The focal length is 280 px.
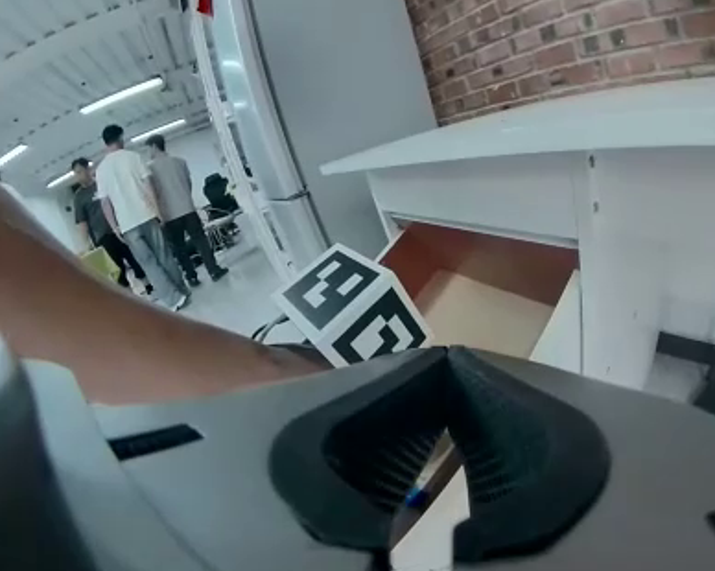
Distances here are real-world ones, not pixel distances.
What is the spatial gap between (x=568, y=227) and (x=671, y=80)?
558 millimetres

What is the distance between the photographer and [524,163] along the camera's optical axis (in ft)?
0.504

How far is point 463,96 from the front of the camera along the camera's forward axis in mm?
711

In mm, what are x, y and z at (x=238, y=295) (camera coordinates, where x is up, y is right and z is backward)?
(-119, -1128, -2781)

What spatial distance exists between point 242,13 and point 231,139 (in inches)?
22.91

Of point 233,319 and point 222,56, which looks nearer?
point 222,56

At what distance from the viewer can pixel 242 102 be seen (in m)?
0.699

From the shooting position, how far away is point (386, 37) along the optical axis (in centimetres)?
63.7

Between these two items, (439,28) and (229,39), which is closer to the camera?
(229,39)

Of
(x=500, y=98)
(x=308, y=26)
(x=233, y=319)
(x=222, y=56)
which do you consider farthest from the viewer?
(x=233, y=319)

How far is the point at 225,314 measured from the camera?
266.4cm

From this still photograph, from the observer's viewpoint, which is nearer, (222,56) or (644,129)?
(644,129)

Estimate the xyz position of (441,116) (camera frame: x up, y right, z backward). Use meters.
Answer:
(0.598, 0.272, -0.847)

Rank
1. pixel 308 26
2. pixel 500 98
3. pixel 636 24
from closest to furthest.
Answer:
1. pixel 636 24
2. pixel 308 26
3. pixel 500 98

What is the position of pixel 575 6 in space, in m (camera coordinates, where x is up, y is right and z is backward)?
(0.595, 0.427, -0.281)

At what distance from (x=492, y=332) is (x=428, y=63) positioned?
0.929 metres

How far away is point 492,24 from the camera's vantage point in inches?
18.81

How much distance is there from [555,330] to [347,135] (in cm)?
70.3

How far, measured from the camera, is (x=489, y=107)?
0.653m

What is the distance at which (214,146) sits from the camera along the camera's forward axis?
207.71 inches

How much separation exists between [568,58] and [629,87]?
166 mm

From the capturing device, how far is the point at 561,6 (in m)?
0.308

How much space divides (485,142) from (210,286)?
154.75 inches
